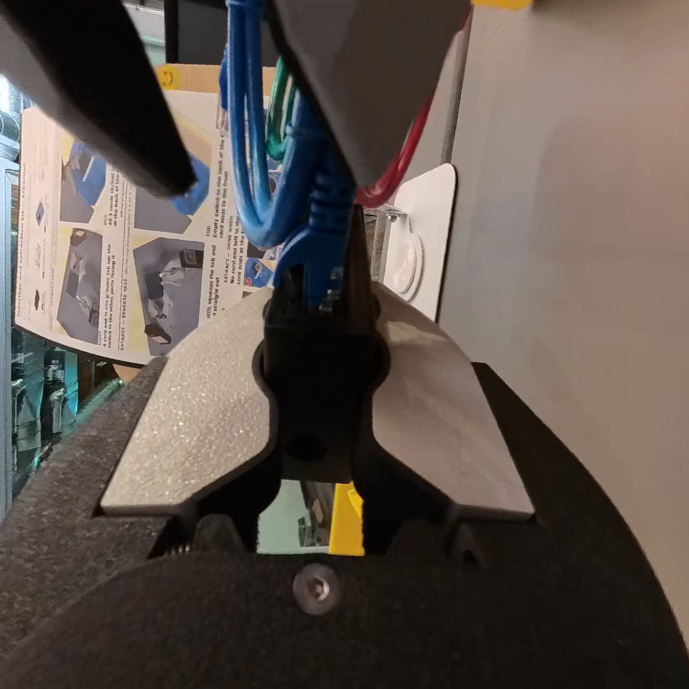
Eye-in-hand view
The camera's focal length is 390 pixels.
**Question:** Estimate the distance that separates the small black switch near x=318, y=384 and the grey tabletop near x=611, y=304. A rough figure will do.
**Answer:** Best guess: 8 inches.

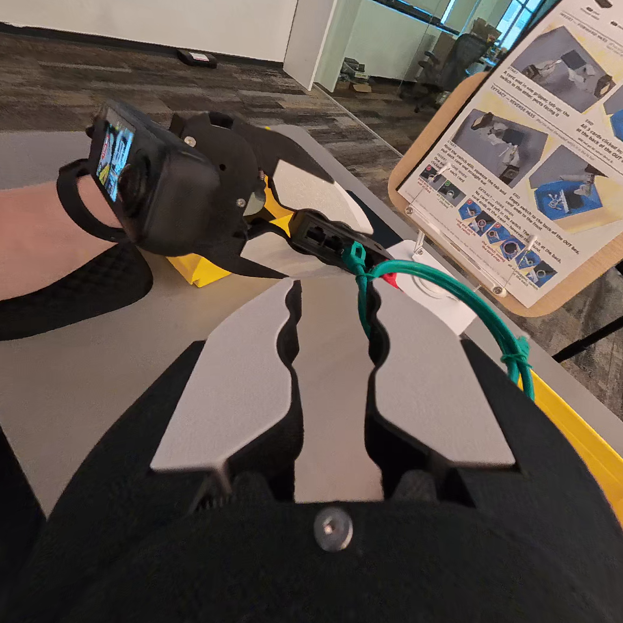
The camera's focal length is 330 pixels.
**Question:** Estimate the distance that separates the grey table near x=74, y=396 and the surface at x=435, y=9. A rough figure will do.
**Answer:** Best guess: 228 inches.

